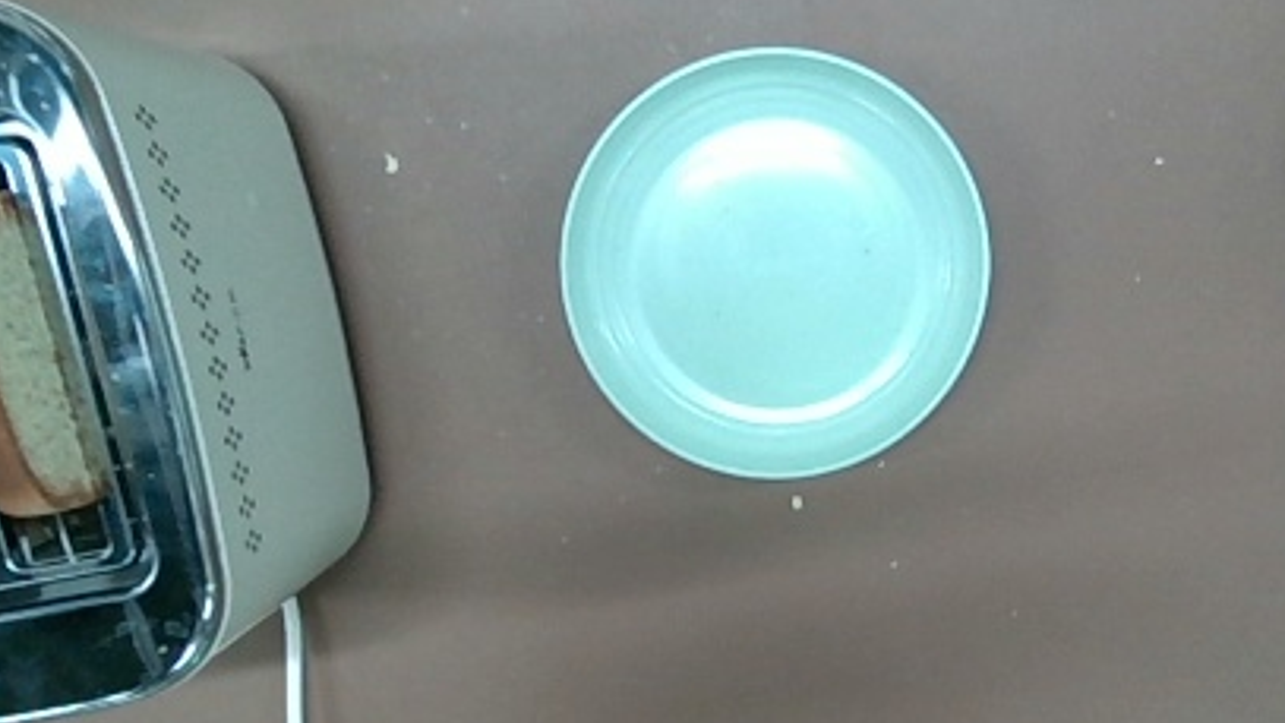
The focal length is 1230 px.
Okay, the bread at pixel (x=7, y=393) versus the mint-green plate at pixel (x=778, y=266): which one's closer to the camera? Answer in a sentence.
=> Between the bread at pixel (x=7, y=393) and the mint-green plate at pixel (x=778, y=266), the one that comes first in depth is the bread.
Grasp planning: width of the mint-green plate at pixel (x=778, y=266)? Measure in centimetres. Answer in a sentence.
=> To fit around the mint-green plate at pixel (x=778, y=266), the fingers should spread 19.8 cm.
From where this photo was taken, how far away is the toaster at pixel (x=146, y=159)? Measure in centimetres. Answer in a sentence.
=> The distance from the camera to the toaster at pixel (x=146, y=159) is 42.8 cm.
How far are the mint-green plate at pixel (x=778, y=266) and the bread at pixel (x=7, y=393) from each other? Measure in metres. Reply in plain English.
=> Straight-line distance, the mint-green plate at pixel (x=778, y=266) to the bread at pixel (x=7, y=393): 0.320 m.
